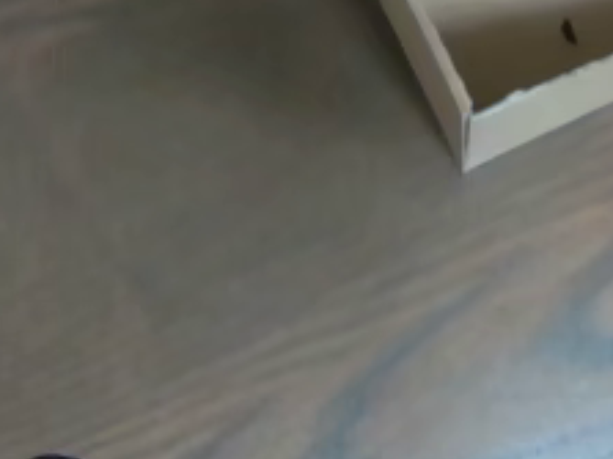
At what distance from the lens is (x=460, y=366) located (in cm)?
37.1

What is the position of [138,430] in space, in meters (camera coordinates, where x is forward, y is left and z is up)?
(0.390, 0.065, -0.081)

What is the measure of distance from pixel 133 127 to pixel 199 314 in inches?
3.40

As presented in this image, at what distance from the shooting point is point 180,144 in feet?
1.324

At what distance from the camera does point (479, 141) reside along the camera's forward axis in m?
0.332

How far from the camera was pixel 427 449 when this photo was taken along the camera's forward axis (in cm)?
36.9

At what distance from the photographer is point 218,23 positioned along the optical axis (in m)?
0.408

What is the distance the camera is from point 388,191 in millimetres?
386

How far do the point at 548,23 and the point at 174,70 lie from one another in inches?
6.53

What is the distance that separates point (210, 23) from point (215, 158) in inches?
2.40

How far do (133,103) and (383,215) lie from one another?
0.120 metres

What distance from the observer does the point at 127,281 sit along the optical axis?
1.309 ft

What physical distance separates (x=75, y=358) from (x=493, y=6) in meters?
0.232

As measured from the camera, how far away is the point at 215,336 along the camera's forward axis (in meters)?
0.390

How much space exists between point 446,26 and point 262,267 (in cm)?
13.2

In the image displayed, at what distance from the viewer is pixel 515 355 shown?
0.367 meters

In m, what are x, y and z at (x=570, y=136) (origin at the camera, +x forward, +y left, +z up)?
(0.375, -0.114, 0.041)

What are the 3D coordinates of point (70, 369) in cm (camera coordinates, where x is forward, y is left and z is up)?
(39.8, 9.4, -5.7)
